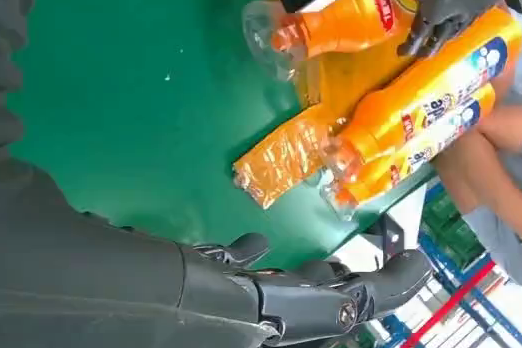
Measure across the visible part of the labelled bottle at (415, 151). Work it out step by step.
Physical span: about 27.3 cm
Edges: (334, 205), (495, 99)
Span in the image = sqrt((495 - 334)^2 + (205 - 99)^2) = 193 px
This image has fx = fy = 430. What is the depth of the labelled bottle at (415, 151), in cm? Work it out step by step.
Distance from the camera = focal length * physical span / span in the image = 430 * 27.3 / 193 = 60.8 cm
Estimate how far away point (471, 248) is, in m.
2.508
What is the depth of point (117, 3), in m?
0.281
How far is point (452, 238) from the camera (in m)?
2.530
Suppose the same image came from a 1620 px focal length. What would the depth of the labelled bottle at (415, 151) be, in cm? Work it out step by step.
Distance from the camera = focal length * physical span / span in the image = 1620 * 27.3 / 193 = 229.2 cm
